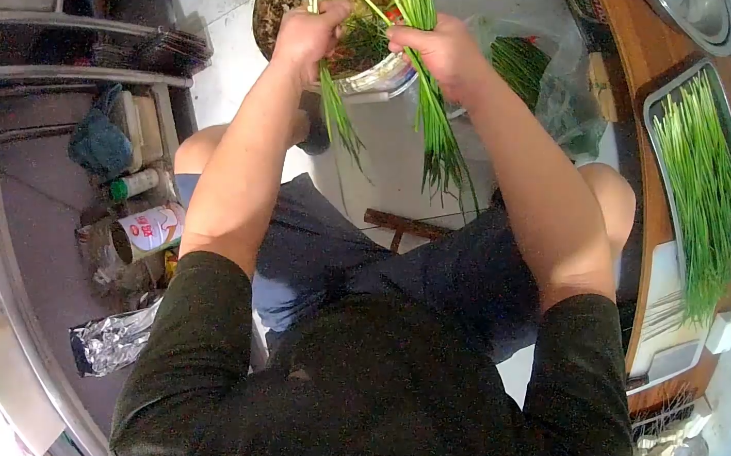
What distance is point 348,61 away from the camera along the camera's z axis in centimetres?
59.3

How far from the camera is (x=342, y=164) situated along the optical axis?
860 mm

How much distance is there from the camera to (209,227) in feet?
0.971

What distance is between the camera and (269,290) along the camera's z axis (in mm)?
479

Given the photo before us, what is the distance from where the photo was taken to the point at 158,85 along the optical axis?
0.768 m

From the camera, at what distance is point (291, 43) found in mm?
301

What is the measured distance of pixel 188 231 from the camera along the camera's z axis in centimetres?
29.4

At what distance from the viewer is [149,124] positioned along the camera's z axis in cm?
75.2
